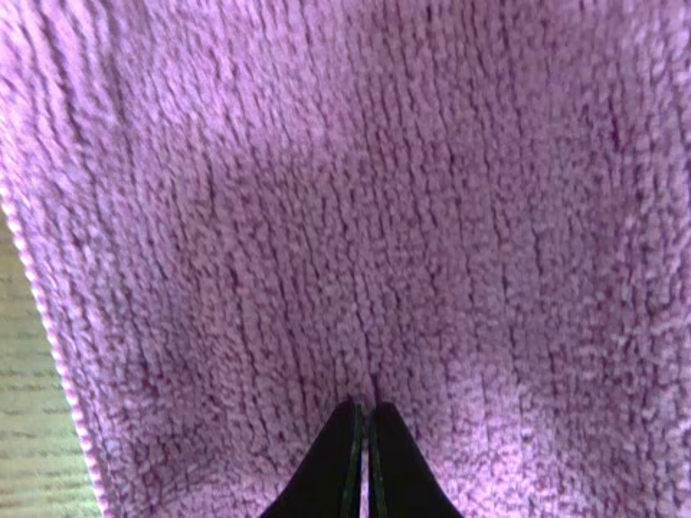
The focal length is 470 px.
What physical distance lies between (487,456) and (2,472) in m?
0.10

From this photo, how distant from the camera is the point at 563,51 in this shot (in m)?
0.09

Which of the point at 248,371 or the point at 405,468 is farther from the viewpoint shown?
the point at 248,371

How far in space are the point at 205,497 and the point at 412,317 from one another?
0.189 ft

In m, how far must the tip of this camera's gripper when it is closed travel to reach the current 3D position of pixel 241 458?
0.03

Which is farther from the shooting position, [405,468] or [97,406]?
[97,406]

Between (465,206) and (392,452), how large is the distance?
0.05 m

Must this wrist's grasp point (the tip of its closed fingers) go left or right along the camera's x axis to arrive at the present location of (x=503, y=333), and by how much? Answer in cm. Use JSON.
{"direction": "right", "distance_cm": 2.9}

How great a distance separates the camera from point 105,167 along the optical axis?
88 millimetres

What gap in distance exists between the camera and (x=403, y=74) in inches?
3.39

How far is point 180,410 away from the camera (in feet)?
0.31

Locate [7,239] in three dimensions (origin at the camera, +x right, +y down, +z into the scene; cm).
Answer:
(-6.4, -0.4, 9.1)

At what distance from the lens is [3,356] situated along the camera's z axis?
94 mm

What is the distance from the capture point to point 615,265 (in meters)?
0.09

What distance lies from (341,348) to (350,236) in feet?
0.07

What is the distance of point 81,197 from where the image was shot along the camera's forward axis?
0.09 metres

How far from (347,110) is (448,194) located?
0.081 feet

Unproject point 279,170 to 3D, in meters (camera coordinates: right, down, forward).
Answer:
(-0.012, -0.017, 0.089)

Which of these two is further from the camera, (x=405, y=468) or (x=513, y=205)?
(x=513, y=205)

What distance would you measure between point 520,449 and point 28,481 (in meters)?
0.10

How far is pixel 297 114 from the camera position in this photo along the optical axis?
87mm

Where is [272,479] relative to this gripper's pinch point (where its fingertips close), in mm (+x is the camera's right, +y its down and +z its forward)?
(-18, 12, 3)

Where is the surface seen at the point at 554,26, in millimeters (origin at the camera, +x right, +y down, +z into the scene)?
(40, -44, 87)

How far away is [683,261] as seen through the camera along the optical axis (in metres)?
0.09
